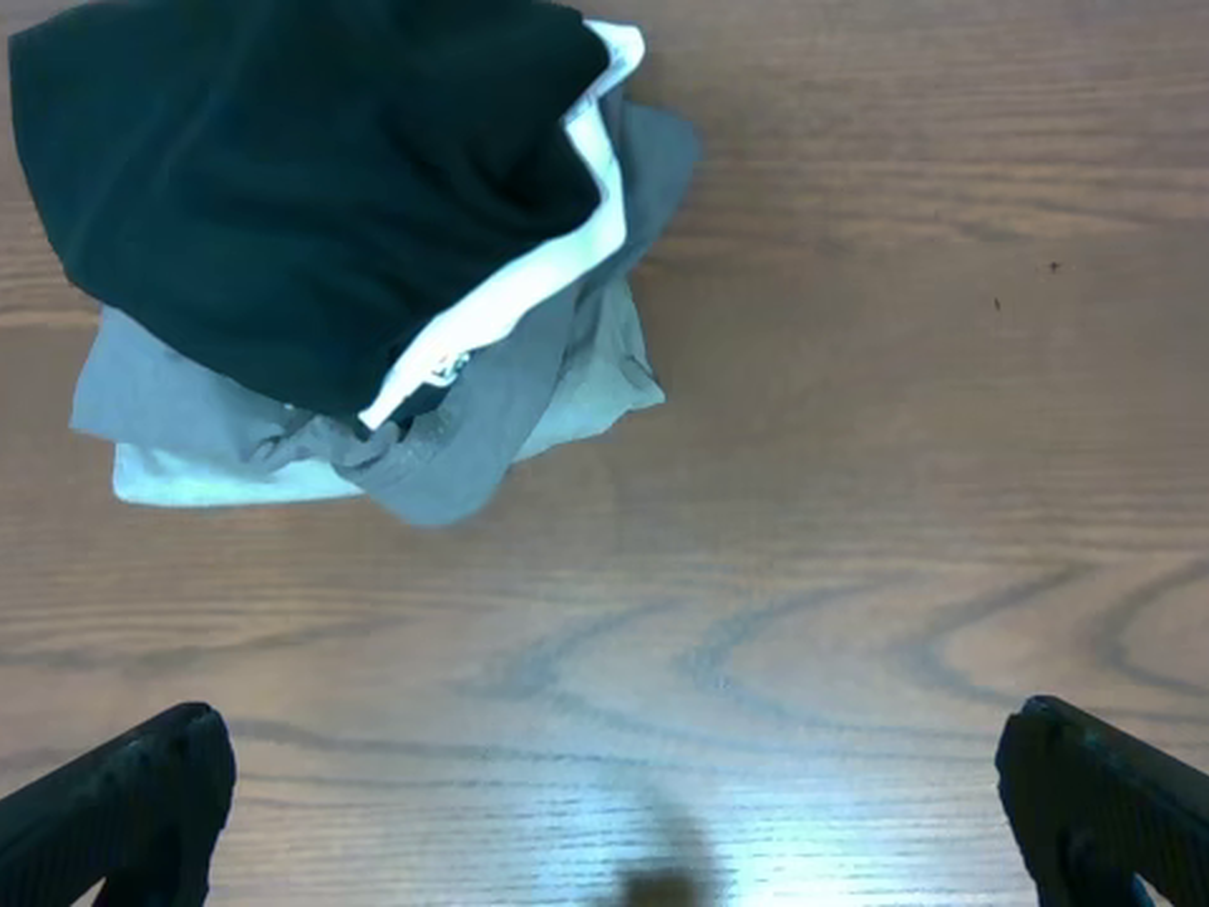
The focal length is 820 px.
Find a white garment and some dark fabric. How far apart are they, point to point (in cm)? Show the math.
White garment: at (479, 318), depth ≈ 35.0 cm
Dark fabric: at (300, 159), depth ≈ 28.5 cm
Gap across the image ≈ 6.9 cm
Depth gap = 35.0 − 28.5 = 6.5 cm
Total distance = √(gap across the image² + depth gap²) = √(6.9² + 6.5²) = 9.5 cm
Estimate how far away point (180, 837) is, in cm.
8.5
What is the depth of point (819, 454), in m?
0.440
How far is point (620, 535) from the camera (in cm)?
44.0
